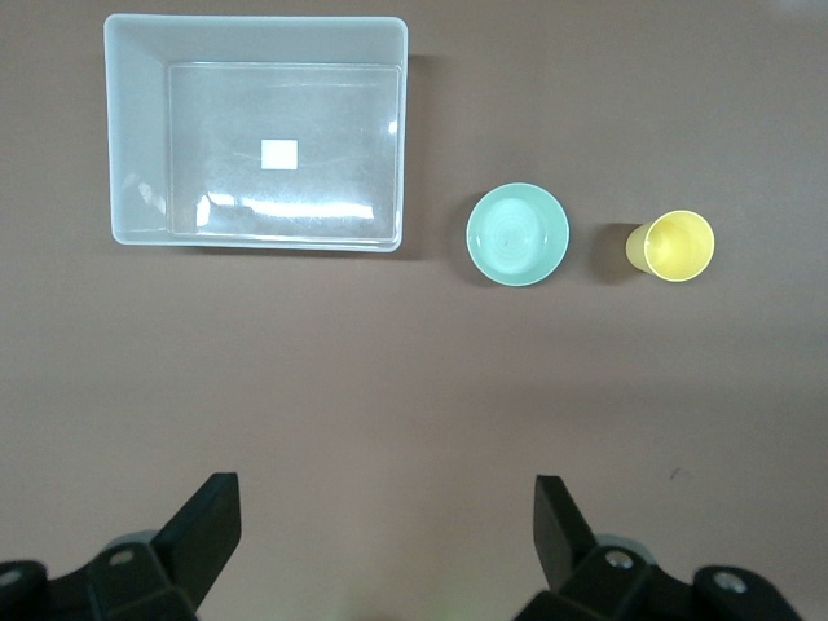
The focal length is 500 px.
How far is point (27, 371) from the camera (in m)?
0.676
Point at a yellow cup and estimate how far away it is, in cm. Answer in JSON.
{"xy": [677, 245], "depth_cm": 59.2}
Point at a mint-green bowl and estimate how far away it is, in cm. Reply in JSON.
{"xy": [519, 234], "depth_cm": 63.2}
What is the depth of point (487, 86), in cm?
61.3
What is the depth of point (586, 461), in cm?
66.4
